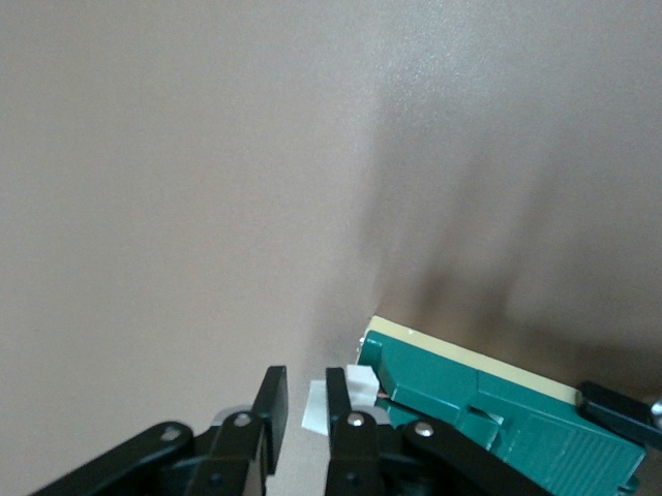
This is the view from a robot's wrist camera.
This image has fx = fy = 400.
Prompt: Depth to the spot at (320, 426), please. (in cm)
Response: 15.6 centimetres

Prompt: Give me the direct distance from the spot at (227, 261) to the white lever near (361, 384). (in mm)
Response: 102 millimetres

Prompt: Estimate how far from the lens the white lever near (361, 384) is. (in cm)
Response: 15.5 centimetres

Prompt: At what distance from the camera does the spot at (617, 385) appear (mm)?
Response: 175 millimetres

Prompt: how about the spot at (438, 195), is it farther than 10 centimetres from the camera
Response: yes

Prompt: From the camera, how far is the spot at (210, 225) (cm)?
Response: 21.4 centimetres

